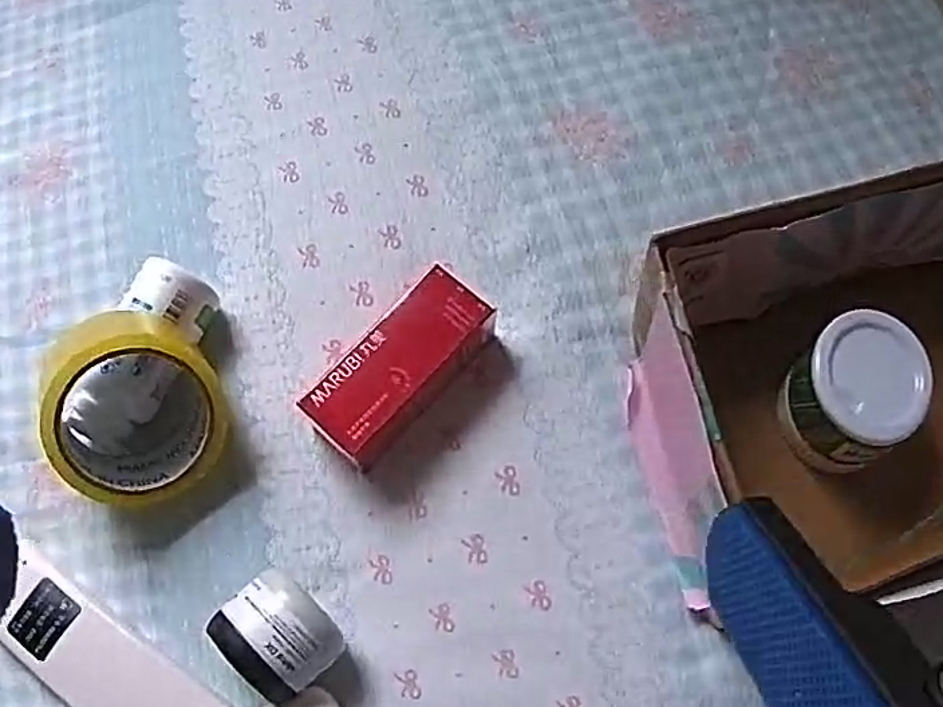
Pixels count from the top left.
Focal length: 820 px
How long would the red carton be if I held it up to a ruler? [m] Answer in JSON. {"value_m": 0.103}
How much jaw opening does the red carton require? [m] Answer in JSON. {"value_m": 0.046}
